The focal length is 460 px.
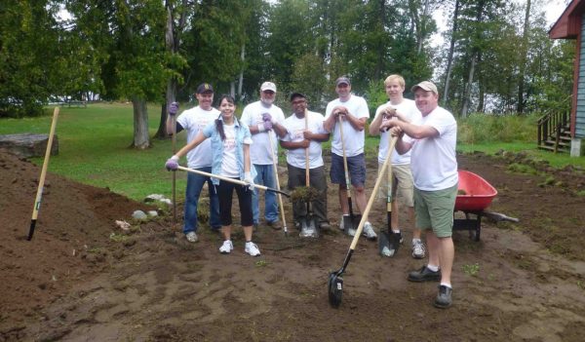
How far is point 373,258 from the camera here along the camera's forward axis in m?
5.29

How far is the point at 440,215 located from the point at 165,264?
2.95 m

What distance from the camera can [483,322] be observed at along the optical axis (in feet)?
12.6

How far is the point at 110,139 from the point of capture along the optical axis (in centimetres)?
1905

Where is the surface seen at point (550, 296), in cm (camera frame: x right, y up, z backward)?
(244, -119, -439)

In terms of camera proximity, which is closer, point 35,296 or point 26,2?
point 35,296

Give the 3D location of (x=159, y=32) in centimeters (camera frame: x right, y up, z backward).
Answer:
(-417, 434, -1451)

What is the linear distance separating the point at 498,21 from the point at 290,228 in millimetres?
29240

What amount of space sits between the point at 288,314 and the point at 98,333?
1.52 metres

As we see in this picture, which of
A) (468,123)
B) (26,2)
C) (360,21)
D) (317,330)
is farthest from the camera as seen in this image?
(360,21)

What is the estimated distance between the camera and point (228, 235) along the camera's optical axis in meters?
5.50

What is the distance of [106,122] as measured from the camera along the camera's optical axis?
26.1m

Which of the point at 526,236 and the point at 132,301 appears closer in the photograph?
the point at 132,301

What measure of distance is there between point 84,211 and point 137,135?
1055 centimetres

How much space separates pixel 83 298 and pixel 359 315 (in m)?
2.54

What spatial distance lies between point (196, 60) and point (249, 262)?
14.5m

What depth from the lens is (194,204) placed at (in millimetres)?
5828

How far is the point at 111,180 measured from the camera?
34.5ft

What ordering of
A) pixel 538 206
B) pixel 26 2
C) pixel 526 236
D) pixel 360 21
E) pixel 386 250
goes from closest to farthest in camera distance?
pixel 386 250, pixel 526 236, pixel 538 206, pixel 26 2, pixel 360 21

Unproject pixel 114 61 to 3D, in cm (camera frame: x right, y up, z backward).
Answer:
(-542, 333, -1411)

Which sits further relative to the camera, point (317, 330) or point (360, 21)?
point (360, 21)

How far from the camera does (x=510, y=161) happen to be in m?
12.7

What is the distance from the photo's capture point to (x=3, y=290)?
411 centimetres
